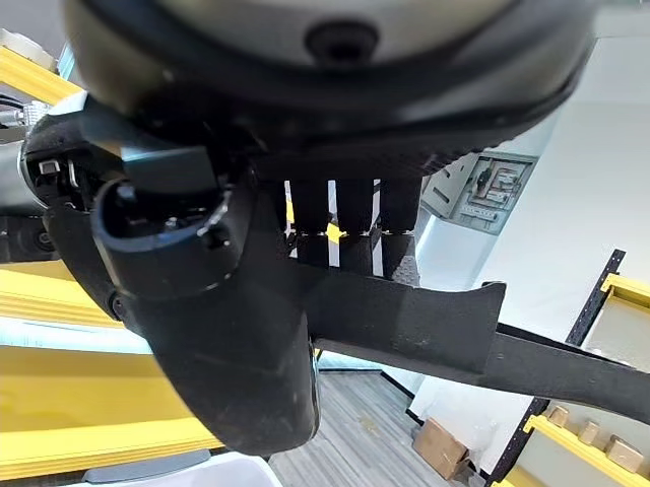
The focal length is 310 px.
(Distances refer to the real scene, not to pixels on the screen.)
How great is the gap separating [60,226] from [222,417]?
0.483 feet

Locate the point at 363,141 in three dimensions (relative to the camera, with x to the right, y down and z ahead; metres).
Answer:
(0.007, -0.021, 0.057)

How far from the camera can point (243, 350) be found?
0.067 m

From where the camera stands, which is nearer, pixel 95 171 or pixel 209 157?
pixel 209 157

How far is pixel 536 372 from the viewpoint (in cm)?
10.9

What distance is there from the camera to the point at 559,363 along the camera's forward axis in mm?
112

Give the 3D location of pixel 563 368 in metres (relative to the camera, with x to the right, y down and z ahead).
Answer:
(0.088, 0.043, 0.113)

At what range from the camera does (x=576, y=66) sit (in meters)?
0.049

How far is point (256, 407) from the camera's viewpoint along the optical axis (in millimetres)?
76

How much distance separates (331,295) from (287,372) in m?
0.032

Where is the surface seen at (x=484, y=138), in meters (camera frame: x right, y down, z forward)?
(0.030, -0.021, 0.057)

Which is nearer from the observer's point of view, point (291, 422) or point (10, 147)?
point (291, 422)

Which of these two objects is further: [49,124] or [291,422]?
[49,124]

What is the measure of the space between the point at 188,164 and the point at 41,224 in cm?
21.3

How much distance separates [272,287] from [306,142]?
0.032 m

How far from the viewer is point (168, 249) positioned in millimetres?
54

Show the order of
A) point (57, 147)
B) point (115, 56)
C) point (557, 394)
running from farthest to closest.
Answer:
point (57, 147) → point (557, 394) → point (115, 56)

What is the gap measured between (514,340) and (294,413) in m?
0.077

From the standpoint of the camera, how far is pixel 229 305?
0.061m

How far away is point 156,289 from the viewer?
0.058 metres

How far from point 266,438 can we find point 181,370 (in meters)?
0.033

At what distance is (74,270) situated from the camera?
17.0cm

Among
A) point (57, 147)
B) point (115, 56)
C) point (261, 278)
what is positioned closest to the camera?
point (115, 56)
